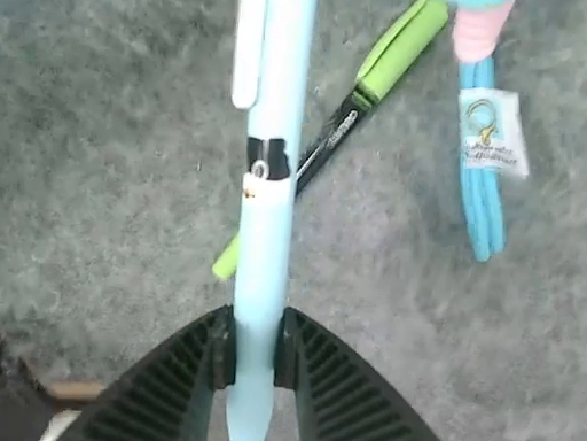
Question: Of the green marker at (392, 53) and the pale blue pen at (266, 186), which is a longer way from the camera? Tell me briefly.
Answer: It's the green marker.

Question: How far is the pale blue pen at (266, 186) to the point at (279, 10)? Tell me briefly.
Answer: They're about 3.6 cm apart.

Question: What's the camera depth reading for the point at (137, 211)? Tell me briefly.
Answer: 22.5 cm.

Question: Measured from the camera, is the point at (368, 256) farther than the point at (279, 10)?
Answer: yes

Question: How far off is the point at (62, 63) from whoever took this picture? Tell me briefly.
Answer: 20.5 cm.

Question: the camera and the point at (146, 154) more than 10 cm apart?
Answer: yes

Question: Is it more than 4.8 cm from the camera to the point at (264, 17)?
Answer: yes

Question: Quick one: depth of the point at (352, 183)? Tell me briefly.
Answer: About 22.4 cm from the camera.

